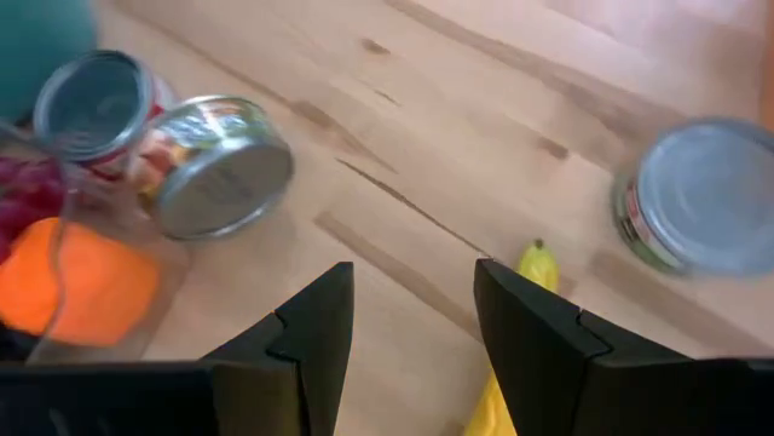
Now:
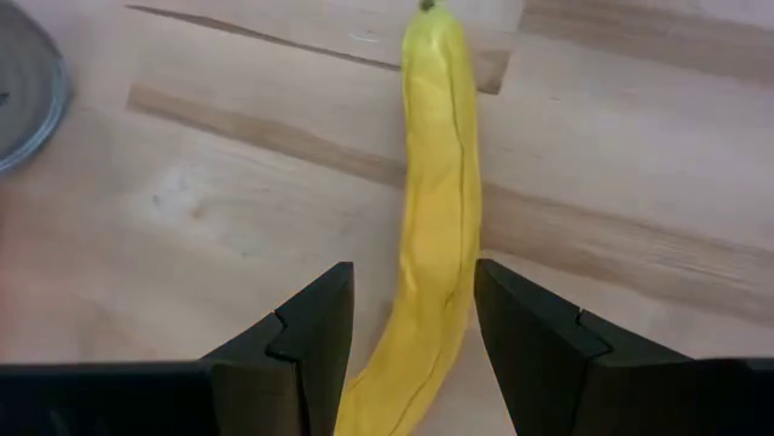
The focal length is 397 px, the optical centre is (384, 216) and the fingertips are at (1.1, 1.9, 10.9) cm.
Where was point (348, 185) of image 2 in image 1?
[450, 330]
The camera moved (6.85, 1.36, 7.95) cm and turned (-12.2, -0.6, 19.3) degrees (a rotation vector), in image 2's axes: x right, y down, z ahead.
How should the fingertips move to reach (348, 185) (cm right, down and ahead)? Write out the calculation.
In image 1: (450, 330)
Lens distortion: small
Without the rotation = (450, 330) rotated by (12.2, 0.6, -19.3) degrees = (471, 216)
Shift in x = 471 - 348 = 123 px
Pixels from centre = 471 - 384 = 87 px
Depth = (focal length * move right - pixels from centre * move ahead) / shift = (397 * 6.85 - 87 * 7.95) / 123 = (2719.45 - 691.65) / 123 = 2027.8 / 123 = 16.5 cm
Right of the camera = (x - centre x) * depth / focal length = (348 - 384) * 16.5 / 397 = -1.5 cm
Down from the camera = (y - centre y) * depth / focal length = (185 - 216) * 16.5 / 397 = -1.3 cm
From the fingertips = (right, down, depth) - fingertips = (-1.5, -1.3, 16.5) - (1.1, 1.9, 10.9) = (-2.6, -3.2, 5.6) cm
Would closing now pinch that exact spot? no
